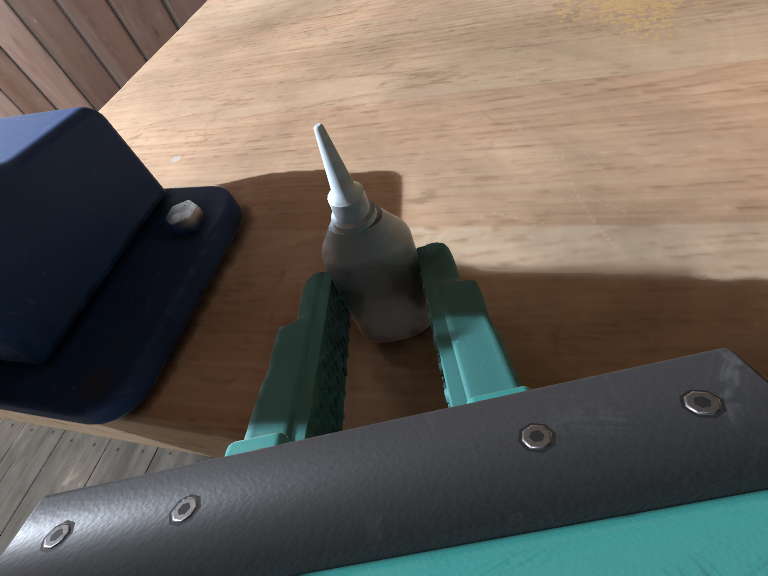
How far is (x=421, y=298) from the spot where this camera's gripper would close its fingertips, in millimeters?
15

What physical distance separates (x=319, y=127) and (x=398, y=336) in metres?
0.084

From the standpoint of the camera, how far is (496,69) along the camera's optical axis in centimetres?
26.3

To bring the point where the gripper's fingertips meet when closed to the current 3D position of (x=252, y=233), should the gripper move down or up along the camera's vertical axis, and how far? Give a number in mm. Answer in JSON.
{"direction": "up", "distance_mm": 26}

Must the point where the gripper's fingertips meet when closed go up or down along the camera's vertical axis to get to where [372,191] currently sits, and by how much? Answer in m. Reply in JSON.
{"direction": "up", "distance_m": 0.047}

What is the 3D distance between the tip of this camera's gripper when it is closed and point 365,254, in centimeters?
2.7

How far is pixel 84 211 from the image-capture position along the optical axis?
7.67 inches

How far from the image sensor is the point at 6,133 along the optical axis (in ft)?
0.630

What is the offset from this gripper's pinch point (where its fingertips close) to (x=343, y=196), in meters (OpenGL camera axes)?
(-0.010, 0.022, 0.037)

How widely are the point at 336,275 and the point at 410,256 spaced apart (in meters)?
0.024

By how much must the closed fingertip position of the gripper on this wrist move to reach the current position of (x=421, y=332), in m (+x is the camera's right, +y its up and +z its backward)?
(0.015, -0.019, -0.013)

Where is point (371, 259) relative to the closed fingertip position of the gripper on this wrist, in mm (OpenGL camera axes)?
(-3, 6, 25)

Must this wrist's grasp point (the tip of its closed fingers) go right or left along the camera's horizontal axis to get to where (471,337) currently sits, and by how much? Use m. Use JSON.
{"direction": "right", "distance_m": 0.020}

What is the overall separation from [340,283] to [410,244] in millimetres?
25

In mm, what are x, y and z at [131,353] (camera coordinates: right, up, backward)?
(-102, -26, -175)

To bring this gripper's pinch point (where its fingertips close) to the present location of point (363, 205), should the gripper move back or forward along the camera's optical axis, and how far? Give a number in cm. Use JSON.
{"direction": "back", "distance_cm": 3.4}

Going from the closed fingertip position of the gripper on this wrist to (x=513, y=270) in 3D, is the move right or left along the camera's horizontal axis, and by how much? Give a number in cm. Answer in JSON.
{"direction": "right", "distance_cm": 5.2}

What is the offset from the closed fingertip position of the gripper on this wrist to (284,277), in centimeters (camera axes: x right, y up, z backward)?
(-4.5, 0.3, -4.8)

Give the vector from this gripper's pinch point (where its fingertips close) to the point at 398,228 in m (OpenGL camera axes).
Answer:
(0.005, 0.016, 0.024)

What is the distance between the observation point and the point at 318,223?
8.56 inches
